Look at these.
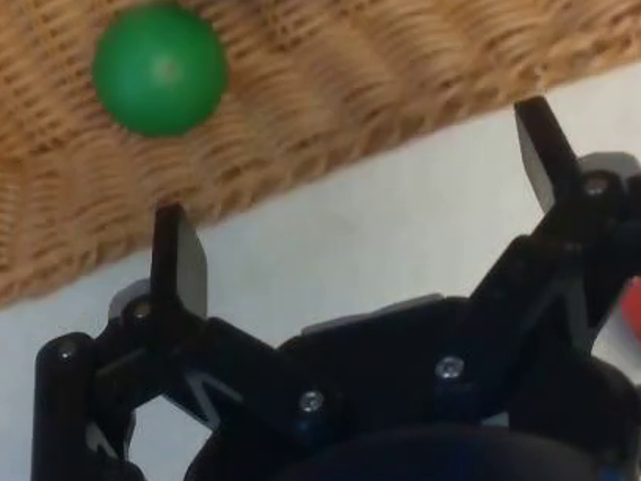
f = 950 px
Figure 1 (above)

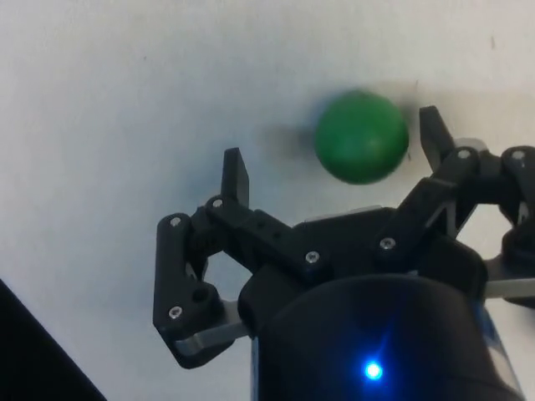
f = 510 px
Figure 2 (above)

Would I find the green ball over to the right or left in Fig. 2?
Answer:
Right.
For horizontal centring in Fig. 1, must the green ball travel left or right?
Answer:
Right.
